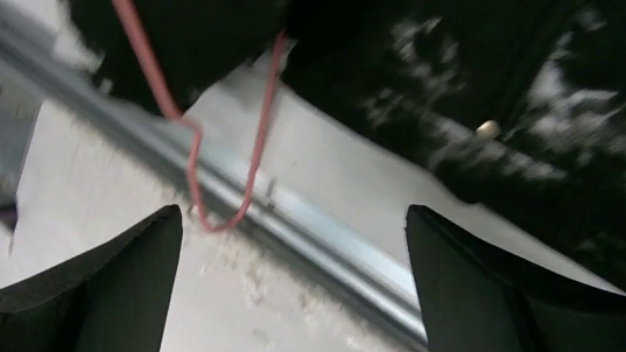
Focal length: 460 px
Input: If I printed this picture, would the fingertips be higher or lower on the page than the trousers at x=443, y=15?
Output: Lower
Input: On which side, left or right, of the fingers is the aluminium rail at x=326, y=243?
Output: Right
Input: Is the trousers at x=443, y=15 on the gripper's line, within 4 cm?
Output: No
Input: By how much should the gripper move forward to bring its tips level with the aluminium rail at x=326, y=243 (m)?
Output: 0.045 m
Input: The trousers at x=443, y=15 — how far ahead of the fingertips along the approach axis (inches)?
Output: 3.4 in
